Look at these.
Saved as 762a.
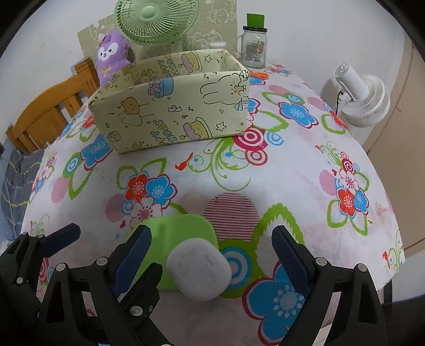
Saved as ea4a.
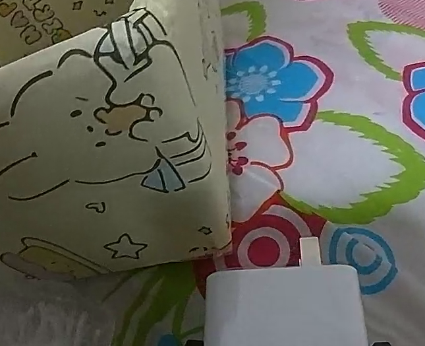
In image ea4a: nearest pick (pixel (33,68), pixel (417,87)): pixel (33,68)
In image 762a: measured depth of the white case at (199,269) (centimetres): 11
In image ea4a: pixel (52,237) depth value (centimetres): 12
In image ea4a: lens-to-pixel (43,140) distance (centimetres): 9
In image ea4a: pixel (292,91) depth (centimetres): 20
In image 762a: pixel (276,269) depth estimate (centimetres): 13
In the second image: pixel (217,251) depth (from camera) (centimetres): 14
